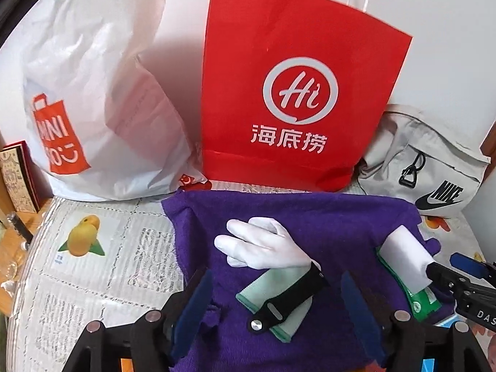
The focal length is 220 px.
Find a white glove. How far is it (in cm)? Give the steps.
Position in the image: (263, 244)
Edge pixels: (214, 244), (293, 241)
Span in pixels = sqrt((293 - 214)^2 + (244 - 241)^2) = 79 px
True span ≈ 8.3 cm
Distance from the camera = focal length * true span / span in pixels = 220 * 8.3 / 79 = 23.1 cm
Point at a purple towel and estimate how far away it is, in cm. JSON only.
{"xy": [340, 231], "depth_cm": 30.6}
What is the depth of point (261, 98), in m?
0.23
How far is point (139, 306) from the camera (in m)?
0.19
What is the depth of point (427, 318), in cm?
21.8
